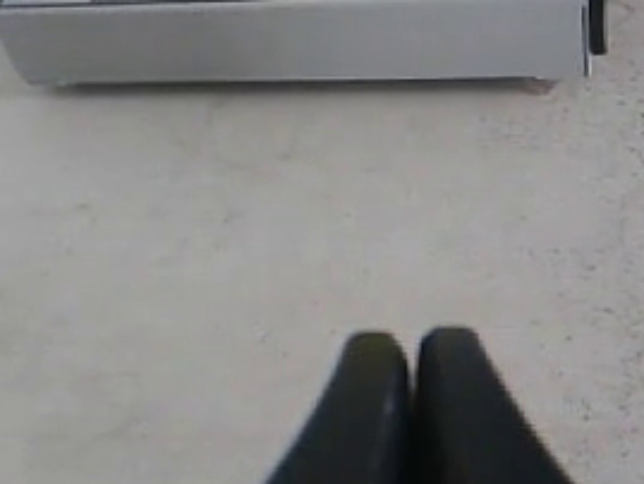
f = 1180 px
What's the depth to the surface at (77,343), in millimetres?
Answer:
321 millimetres
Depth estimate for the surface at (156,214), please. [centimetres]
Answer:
34.3 centimetres
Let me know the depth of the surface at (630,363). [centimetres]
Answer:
28.3 centimetres
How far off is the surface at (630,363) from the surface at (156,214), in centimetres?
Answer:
14.0 centimetres
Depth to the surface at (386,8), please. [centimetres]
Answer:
32.5 centimetres
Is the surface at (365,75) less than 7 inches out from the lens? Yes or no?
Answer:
no
